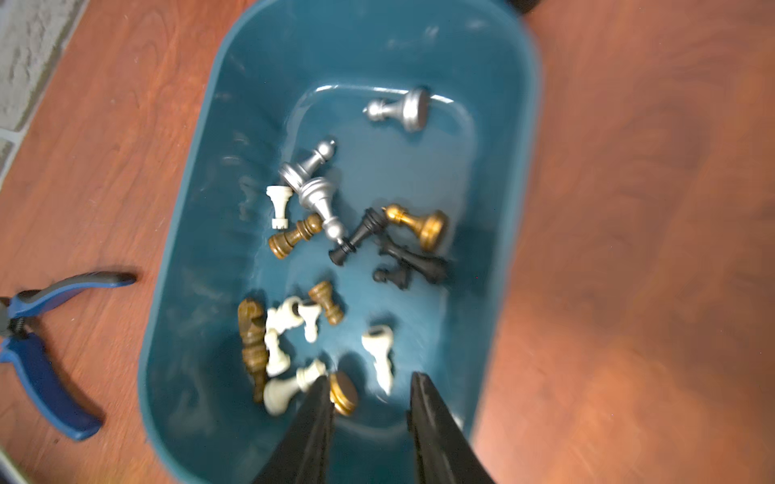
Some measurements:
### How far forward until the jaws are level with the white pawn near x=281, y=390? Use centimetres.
Something like 5.5 centimetres.

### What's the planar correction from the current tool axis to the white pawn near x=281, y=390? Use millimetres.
Shift 63 millimetres to the left and 76 millimetres down.

